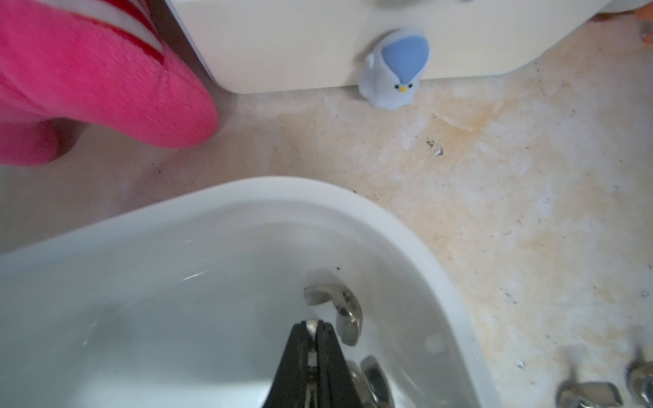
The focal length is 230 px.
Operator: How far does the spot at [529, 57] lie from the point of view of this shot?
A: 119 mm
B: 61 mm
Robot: A
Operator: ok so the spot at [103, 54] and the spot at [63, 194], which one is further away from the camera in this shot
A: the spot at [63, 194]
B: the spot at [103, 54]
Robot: A
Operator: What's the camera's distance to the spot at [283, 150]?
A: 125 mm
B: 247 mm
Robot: A
